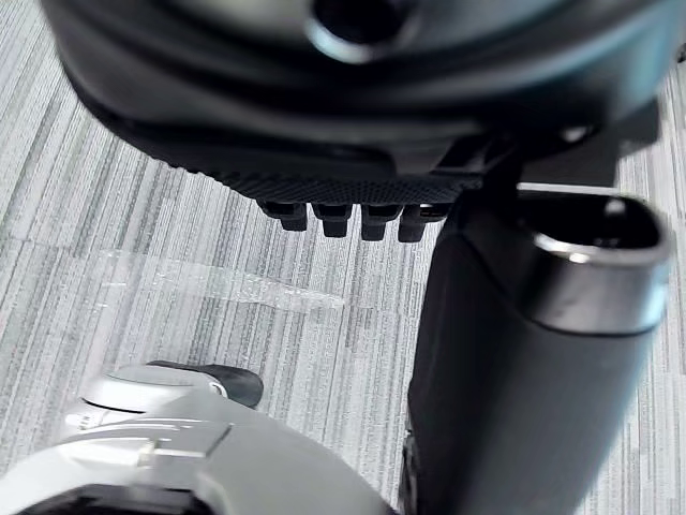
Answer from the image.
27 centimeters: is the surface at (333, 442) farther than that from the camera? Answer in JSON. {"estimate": true}
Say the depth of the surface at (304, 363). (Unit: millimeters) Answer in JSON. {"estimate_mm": 560}
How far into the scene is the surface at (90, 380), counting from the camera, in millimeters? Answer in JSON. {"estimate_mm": 469}
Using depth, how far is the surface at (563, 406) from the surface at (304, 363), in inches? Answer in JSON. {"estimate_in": 21.6}
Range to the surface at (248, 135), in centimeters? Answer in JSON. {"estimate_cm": 5.0}
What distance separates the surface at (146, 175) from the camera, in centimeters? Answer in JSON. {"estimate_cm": 52.6}
